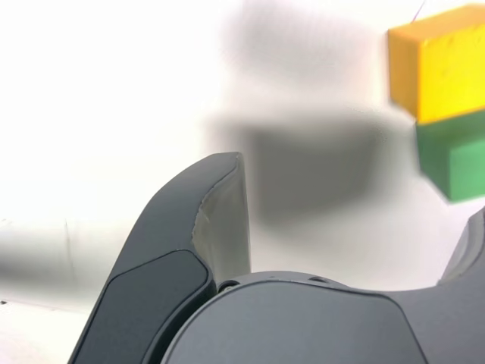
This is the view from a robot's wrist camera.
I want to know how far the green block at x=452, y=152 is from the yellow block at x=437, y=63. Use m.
0.051
